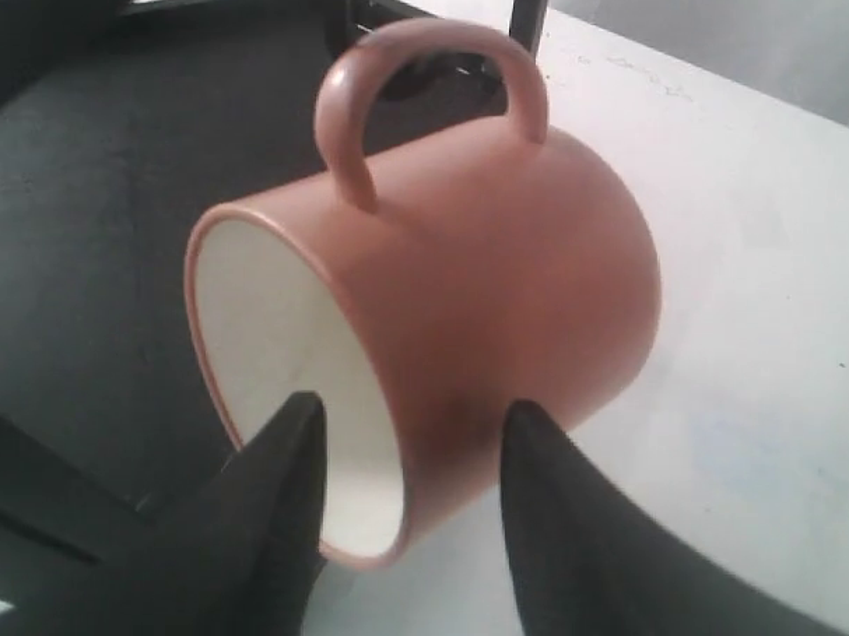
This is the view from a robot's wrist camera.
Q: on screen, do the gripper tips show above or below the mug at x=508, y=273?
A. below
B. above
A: A
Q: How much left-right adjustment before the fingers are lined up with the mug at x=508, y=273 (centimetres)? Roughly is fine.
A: Right: 2 cm
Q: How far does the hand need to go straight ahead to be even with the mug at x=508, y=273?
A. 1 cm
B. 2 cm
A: B
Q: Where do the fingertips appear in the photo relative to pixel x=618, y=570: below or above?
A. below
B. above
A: B
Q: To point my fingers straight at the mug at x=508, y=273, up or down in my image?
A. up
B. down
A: A
